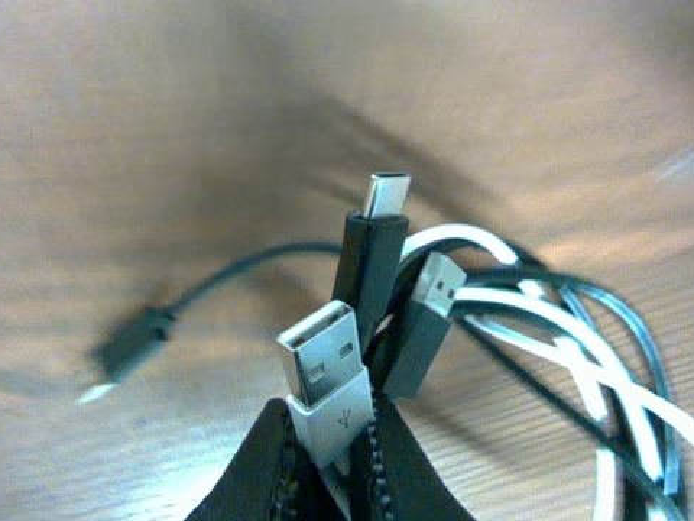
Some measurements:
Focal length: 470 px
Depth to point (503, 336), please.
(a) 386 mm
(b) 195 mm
(b) 195 mm
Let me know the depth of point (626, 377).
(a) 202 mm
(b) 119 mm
(a) 202 mm
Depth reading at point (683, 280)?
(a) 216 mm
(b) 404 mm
(a) 216 mm
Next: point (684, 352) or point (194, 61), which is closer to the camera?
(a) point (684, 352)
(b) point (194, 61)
(b) point (194, 61)
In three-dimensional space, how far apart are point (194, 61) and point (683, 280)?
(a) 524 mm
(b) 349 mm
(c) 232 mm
(c) 232 mm
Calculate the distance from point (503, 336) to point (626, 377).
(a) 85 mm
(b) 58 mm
(b) 58 mm
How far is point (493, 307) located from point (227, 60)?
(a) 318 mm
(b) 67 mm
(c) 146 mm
(c) 146 mm
